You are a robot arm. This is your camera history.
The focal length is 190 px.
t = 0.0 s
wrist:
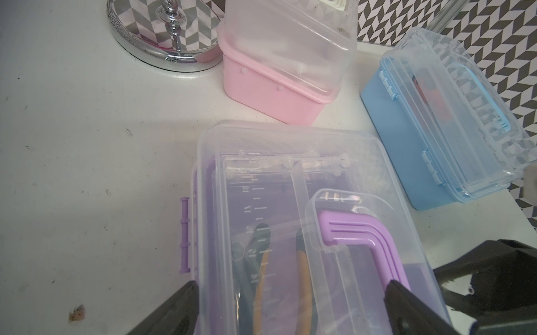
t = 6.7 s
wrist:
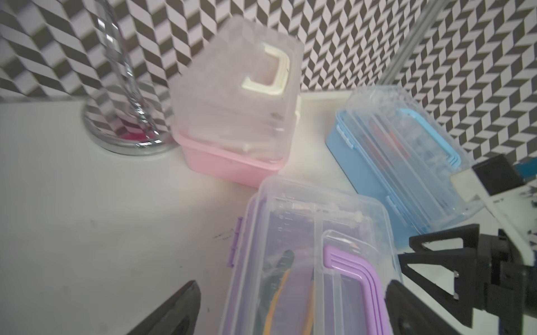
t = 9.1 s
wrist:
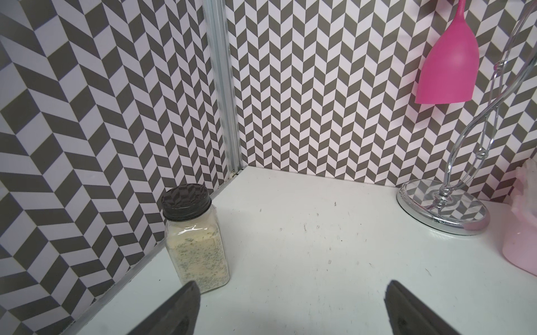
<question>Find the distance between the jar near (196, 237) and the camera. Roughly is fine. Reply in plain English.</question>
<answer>Its depth is about 7 inches.</answer>
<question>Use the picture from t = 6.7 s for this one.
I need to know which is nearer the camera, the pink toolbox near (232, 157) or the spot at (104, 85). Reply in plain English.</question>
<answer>Should be the pink toolbox near (232, 157).</answer>
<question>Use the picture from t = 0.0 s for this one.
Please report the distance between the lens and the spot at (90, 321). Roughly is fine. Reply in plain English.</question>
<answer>6 inches, roughly.</answer>
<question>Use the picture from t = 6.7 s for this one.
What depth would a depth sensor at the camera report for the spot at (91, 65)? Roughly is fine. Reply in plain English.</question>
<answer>Somewhere near 12 inches.</answer>
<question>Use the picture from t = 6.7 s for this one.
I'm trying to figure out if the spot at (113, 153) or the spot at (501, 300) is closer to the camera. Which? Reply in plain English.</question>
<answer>The spot at (501, 300) is closer.</answer>
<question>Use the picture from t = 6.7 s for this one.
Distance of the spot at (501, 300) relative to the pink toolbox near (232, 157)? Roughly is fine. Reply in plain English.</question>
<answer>Best guess: 12 inches.</answer>
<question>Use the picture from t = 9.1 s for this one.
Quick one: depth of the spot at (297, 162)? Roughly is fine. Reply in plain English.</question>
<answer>Its depth is about 20 inches.</answer>
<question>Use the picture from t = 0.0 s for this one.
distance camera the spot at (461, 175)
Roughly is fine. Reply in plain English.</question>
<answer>About 10 inches.</answer>
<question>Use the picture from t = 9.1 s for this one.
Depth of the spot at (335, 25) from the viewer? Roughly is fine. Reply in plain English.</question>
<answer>Depth: 14 inches.</answer>
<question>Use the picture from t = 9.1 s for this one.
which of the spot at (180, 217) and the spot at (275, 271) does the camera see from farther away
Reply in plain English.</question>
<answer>The spot at (275, 271) lies farther out.</answer>
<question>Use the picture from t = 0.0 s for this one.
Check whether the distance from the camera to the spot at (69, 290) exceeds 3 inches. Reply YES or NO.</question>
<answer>YES.</answer>
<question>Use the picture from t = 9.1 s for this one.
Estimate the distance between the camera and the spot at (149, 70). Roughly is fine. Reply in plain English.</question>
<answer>Maybe 12 inches.</answer>
